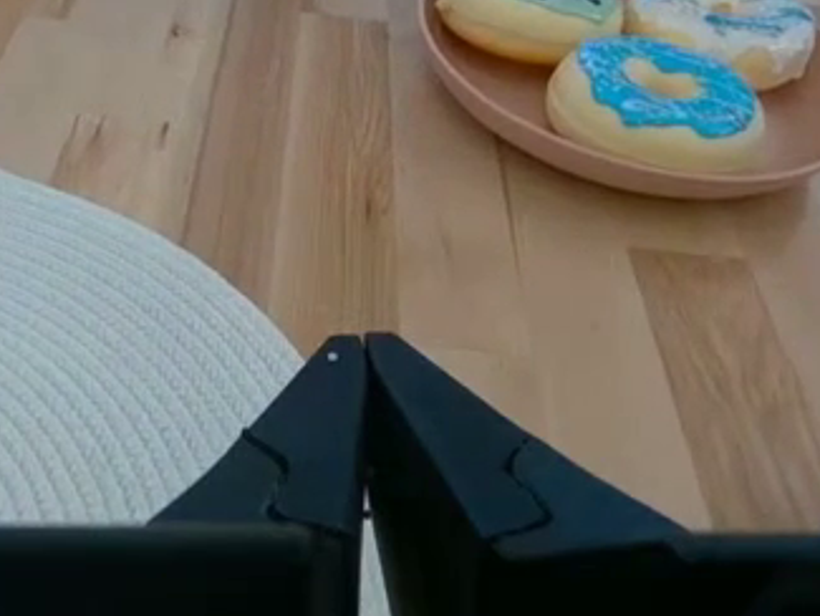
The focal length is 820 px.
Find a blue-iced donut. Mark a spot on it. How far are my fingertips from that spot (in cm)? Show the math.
Where the fingertips would meet: pixel (369, 377), depth ≈ 11.0 cm
Blue-iced donut: pixel (649, 99), depth ≈ 30.6 cm
Ahead = object depth - fingertip depth = 30.6 - 11.0 = 19.6 cm
Right of the fingertips ≈ 12.3 cm
Down from the fingertips ≈ -6.9 cm
Straight-line distance = sqrt(ahead^2 + right^2 + down^2) = sqrt(19.6^2 + 12.3^2 + (-6.9)^2) = 24.1 cm
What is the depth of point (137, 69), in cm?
36.5
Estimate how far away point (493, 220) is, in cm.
31.1
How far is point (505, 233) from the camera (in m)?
0.307
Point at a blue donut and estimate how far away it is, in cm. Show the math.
Pixel: (722, 112)
Opposite edges: (583, 75), (755, 98)
Size in the image = sqrt((755 - 583)^2 + (98 - 75)^2) = 174 px
Real size ≈ 6.7 cm
Distance from the camera = focal length * real size / size in the image = 820 * 6.7 / 174 = 31.6 cm
